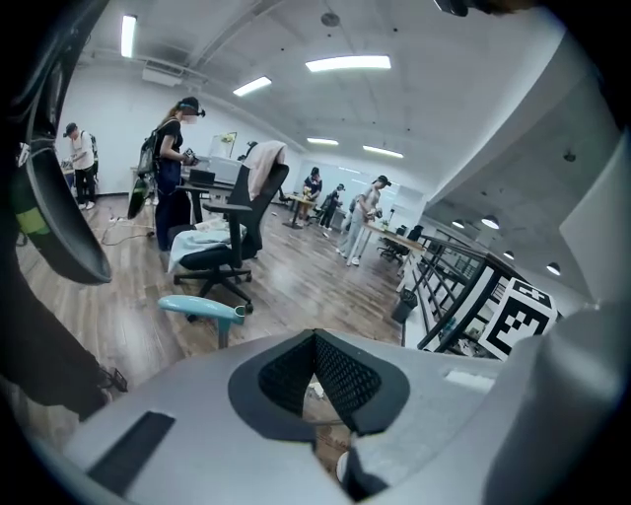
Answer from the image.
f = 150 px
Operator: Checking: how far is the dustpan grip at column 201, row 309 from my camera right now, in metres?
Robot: 0.167 metres
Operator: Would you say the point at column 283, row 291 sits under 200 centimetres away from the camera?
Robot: yes
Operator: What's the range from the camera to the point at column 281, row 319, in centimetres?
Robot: 104.5 centimetres
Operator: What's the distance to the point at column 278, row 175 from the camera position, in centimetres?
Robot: 86.9 centimetres
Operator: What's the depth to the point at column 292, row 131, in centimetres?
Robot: 475.5 centimetres
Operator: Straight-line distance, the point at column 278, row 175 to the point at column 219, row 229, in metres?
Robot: 0.499 metres
